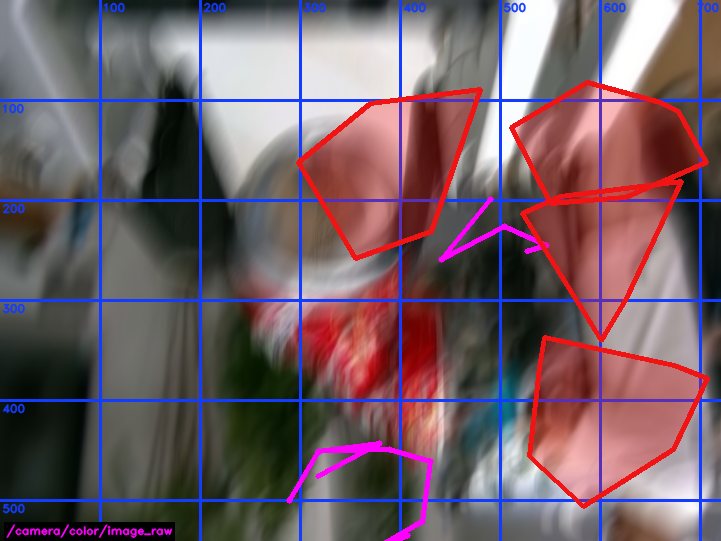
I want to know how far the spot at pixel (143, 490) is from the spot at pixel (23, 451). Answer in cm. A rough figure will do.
Roughly 74 centimetres.

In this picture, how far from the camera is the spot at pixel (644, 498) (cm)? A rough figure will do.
Roughly 102 centimetres.

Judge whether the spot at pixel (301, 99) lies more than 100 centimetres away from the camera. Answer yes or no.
No.

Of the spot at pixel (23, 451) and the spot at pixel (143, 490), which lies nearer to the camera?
The spot at pixel (23, 451).

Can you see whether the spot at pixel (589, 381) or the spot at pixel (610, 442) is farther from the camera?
The spot at pixel (589, 381).

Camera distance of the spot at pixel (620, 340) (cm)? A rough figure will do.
Roughly 113 centimetres.

